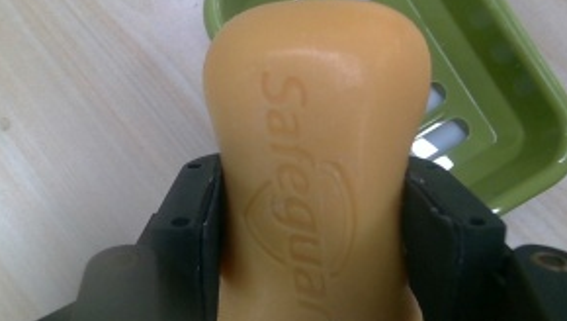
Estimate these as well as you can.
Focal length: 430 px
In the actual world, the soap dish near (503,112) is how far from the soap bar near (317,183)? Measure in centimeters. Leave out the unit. 12.3
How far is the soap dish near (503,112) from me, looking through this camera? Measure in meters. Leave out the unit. 0.167
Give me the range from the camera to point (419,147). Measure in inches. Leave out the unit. 7.0
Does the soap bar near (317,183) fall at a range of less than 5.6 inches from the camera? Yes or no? Yes
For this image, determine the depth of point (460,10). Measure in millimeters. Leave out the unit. 161
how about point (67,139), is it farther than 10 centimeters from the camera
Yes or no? Yes
